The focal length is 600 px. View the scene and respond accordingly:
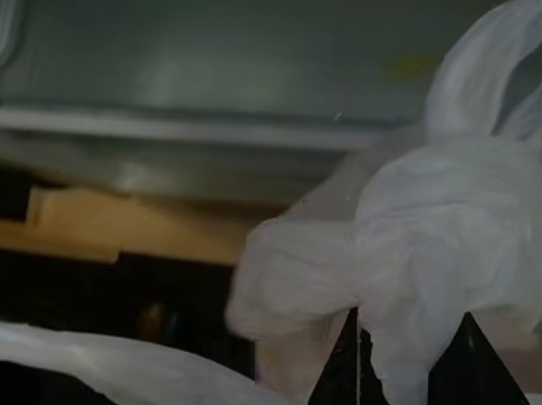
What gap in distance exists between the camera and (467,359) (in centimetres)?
7.5

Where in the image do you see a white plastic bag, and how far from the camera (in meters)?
(461, 222), 0.091 meters

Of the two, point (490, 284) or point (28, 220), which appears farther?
point (28, 220)

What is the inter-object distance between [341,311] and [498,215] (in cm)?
3.4

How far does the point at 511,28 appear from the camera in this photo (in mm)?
123

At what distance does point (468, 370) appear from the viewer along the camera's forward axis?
0.244 feet

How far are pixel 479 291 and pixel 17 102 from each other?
1.437ft

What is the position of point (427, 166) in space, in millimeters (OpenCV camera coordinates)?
(26, -6, 97)

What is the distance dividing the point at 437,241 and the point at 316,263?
0.088 feet

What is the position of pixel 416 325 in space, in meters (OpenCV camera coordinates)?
(0.020, 0.017, 0.081)

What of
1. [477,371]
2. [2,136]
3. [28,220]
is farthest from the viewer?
[28,220]

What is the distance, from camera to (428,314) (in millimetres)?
81

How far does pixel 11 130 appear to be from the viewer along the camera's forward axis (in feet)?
1.556

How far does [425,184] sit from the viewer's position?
0.095 metres

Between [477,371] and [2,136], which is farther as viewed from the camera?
[2,136]

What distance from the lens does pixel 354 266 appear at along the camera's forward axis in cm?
9.5

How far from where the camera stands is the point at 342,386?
0.076 m
